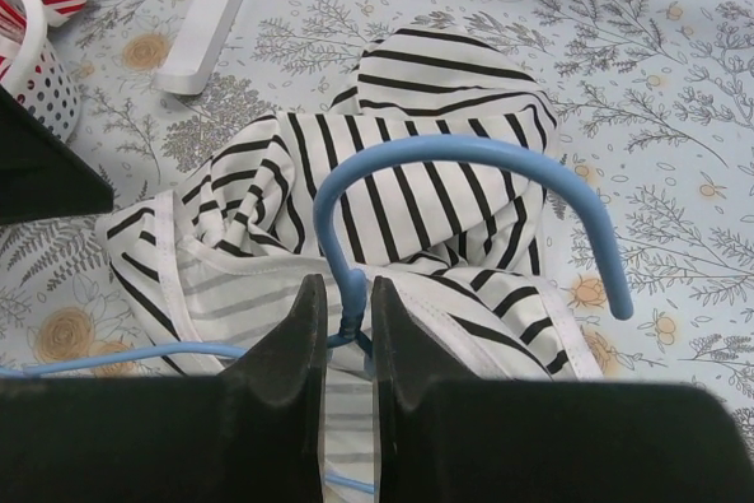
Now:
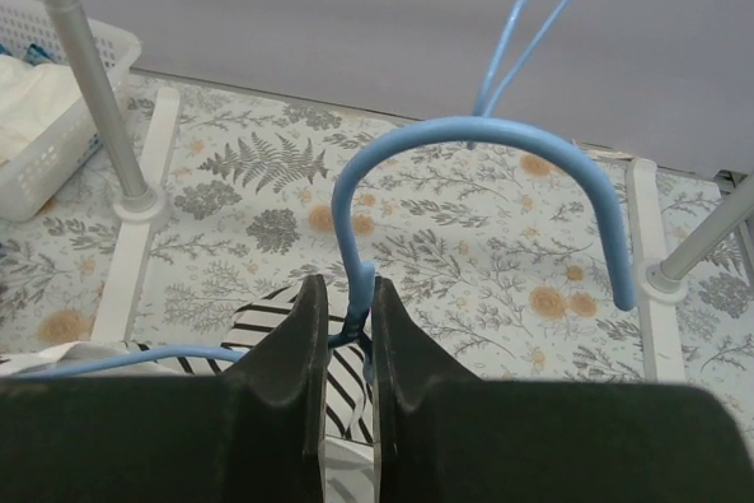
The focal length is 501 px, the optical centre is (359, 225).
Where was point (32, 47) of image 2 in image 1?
out of view
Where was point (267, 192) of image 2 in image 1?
out of view
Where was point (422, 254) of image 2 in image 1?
[607, 13]
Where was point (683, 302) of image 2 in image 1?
out of view
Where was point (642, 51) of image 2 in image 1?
out of view
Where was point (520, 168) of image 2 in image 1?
out of view
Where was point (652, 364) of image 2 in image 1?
out of view
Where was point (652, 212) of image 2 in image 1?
out of view
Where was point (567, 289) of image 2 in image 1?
out of view
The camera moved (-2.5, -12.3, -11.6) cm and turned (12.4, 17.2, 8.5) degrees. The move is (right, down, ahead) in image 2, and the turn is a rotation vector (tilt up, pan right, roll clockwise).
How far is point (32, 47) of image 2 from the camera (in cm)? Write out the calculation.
In image 1: out of view, so can't triangulate
Depth: about 61.8 cm
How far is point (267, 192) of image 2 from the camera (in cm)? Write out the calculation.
In image 1: out of view, so can't triangulate
Depth: about 59.4 cm
